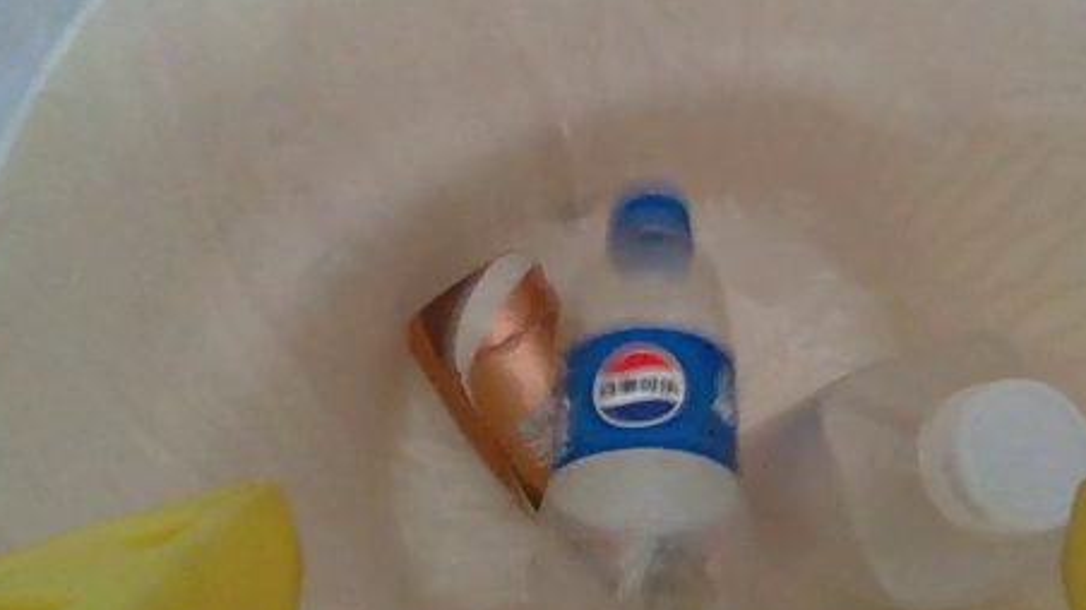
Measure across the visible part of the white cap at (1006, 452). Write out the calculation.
Real span: about 3.1 cm
Endpoints: (1006, 380), (1006, 534)
Span in pixels = 534 - 380 = 154 px
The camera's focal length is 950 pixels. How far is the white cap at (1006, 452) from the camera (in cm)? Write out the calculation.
Distance from the camera = focal length * real span / span in pixels = 950 * 3.1 / 154 = 19.1 cm
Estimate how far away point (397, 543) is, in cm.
33.2
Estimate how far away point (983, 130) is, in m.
0.274
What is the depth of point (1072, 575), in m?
0.093
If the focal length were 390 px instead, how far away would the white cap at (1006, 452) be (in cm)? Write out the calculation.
Distance from the camera = focal length * real span / span in pixels = 390 * 3.1 / 154 = 7.9 cm
